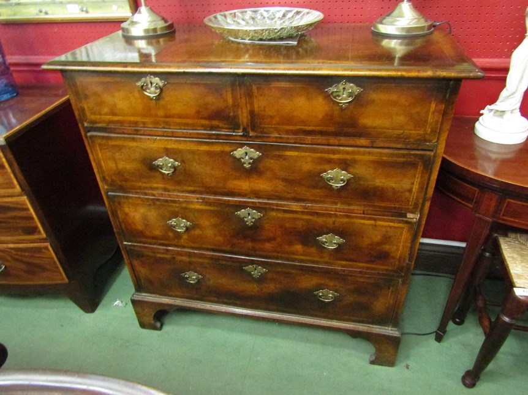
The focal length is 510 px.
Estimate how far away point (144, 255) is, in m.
1.682
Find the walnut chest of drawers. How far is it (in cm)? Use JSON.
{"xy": [269, 168], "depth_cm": 137.6}
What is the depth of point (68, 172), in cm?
182.4
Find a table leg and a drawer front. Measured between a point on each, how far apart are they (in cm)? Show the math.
Table leg: pixel (463, 271), depth ≈ 159.4 cm
Drawer front: pixel (267, 170), depth ≈ 138.1 cm
Offset in the image plane ≈ 68.0 cm
Depth offset = 159.4 - 138.1 = 21.3 cm
Distance = sqrt(offset in the image plane^2 + depth offset^2) = sqrt(68.0^2 + 21.3^2) = 71.3 cm
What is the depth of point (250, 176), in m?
1.402
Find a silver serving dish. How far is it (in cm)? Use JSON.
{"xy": [263, 22], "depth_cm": 152.1}
